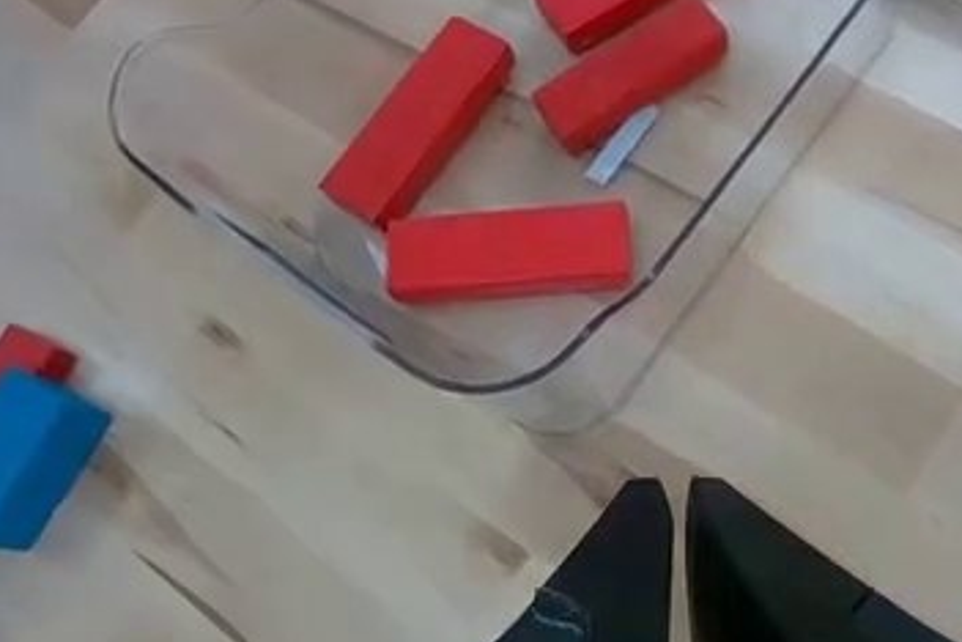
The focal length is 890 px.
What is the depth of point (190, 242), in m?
0.367
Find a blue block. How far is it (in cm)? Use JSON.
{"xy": [28, 443], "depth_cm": 32.0}
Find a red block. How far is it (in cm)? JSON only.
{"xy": [401, 149], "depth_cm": 34.4}
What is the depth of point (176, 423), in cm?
34.6
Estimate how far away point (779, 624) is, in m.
0.071
